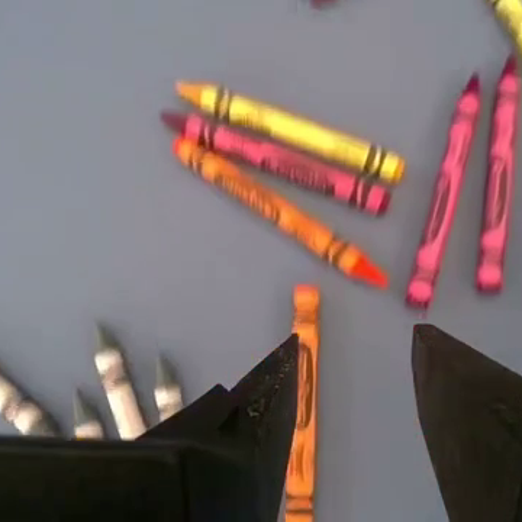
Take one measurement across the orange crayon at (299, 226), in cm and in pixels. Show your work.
Real span ≈ 9.3 cm
Endpoints: (174, 142), (387, 285)
Span in the image = √((387 − 174)² + (285 − 142)²) = 257 px
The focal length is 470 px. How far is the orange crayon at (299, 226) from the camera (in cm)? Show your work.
Distance = focal length × real span / span in the image = 470 × 9.3 / 257 = 17.0 cm
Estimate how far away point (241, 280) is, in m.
0.169
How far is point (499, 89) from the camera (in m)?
0.172
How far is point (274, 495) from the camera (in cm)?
7.5
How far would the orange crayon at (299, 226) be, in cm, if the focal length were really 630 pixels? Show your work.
Distance = focal length × real span / span in the image = 630 × 9.3 / 257 = 22.8 cm
